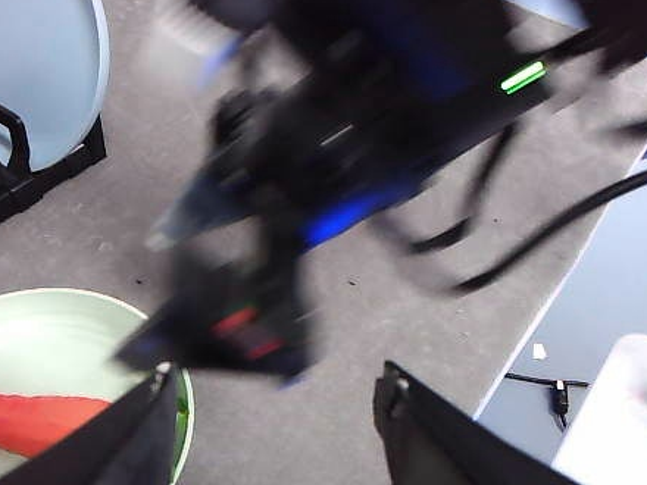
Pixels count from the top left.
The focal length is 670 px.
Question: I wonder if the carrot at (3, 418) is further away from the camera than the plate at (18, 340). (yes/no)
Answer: No.

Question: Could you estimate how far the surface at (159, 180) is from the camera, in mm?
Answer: 567 mm.

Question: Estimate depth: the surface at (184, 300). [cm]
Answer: 24.1 cm.

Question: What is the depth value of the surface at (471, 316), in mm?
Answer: 513 mm.

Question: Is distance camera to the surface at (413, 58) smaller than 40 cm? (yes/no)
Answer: Yes.

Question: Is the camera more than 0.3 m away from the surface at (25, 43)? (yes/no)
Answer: Yes.

